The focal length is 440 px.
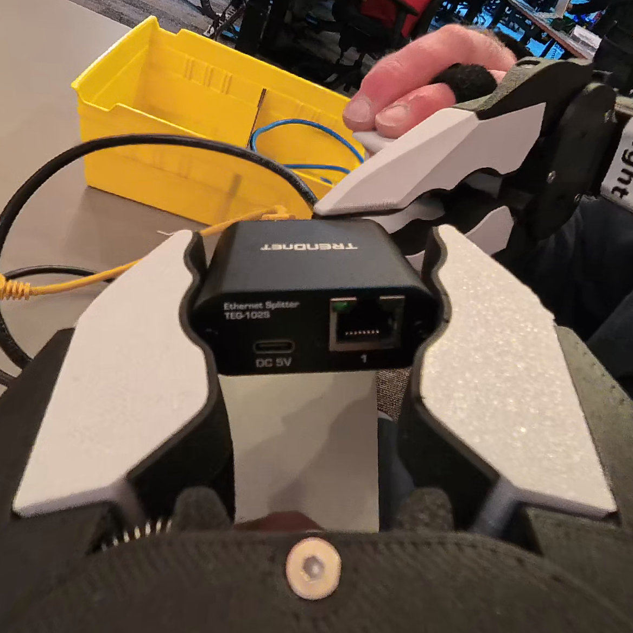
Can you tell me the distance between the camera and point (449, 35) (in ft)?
0.571

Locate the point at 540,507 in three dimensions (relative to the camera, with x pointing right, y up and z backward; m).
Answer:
(0.030, -0.025, -0.063)

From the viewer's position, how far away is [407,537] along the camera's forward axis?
0.056 m

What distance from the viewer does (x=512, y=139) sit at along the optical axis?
0.523ft

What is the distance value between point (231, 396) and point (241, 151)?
0.589 feet

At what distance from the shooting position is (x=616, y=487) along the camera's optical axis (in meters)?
0.064

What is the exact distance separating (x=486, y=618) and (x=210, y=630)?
0.028 metres

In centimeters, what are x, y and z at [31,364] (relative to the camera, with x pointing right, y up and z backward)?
(-5.2, -0.8, -8.2)

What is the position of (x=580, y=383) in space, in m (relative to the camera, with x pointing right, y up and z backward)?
(0.046, -0.011, -0.078)

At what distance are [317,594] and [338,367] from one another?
2.19 inches

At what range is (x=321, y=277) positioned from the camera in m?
0.101

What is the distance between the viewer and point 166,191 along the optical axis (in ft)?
1.321

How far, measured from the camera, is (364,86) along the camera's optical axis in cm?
17.1

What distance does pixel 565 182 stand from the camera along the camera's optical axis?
196 mm

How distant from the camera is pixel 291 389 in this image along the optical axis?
362 mm
